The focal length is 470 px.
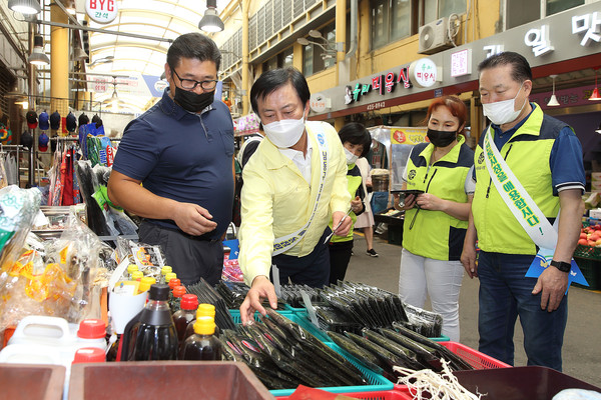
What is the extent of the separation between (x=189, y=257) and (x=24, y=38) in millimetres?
16624

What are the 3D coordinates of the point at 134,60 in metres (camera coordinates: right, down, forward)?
(-10.95, -9.23, 30.91)

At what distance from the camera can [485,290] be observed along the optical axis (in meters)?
2.37

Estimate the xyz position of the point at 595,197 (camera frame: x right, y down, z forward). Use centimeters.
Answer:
(450, -4, 713)

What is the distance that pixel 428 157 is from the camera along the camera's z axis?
3.07 m

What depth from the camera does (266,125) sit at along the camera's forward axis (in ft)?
6.88

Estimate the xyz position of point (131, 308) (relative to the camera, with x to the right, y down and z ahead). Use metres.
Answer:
(-0.42, 0.27, 1.15)

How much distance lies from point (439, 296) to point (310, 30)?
1319cm

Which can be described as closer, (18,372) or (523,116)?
(18,372)

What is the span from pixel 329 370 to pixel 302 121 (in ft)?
3.93

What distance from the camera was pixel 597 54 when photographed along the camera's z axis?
588 cm

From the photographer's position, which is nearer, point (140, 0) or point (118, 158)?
point (118, 158)

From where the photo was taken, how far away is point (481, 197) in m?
2.40

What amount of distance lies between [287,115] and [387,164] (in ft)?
25.1

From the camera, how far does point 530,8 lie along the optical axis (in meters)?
7.78

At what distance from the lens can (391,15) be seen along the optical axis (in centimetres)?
1149

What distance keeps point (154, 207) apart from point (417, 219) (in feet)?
5.37

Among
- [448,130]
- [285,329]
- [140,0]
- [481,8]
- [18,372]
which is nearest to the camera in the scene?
[18,372]

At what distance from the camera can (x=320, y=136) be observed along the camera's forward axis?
2287mm

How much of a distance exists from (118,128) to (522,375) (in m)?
13.6

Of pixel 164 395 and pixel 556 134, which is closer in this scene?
pixel 164 395

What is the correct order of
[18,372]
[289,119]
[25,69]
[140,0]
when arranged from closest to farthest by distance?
[18,372] → [289,119] → [25,69] → [140,0]

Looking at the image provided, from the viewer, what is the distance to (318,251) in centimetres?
251
